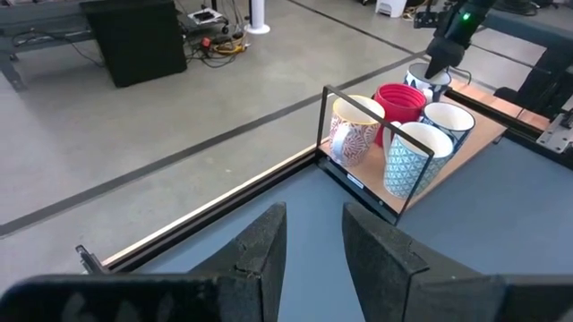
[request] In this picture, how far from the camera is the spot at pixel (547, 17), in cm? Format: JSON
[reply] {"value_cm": 95}
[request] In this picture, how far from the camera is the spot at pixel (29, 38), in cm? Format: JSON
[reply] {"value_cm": 226}
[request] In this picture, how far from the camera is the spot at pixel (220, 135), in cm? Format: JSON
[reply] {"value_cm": 200}
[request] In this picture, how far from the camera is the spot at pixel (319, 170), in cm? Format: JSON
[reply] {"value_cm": 59}
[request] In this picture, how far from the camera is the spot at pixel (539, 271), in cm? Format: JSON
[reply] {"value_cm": 45}
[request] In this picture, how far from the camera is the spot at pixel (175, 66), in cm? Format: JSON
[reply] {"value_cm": 253}
